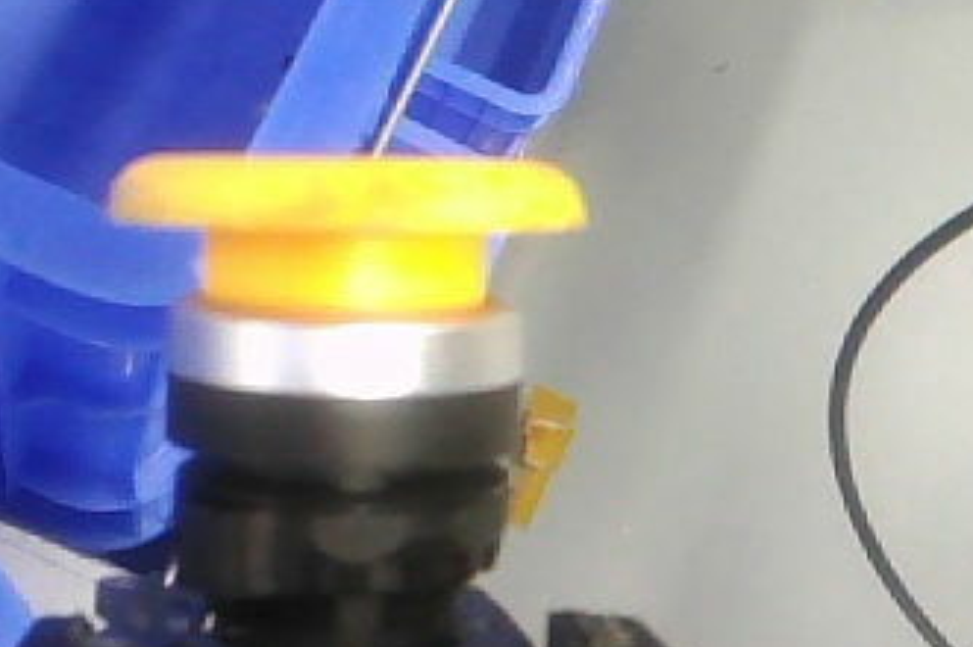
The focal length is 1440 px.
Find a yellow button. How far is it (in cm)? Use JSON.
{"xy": [310, 233], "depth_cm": 10.5}
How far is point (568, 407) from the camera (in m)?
1.270
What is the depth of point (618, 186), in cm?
138.0
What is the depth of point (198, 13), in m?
0.425
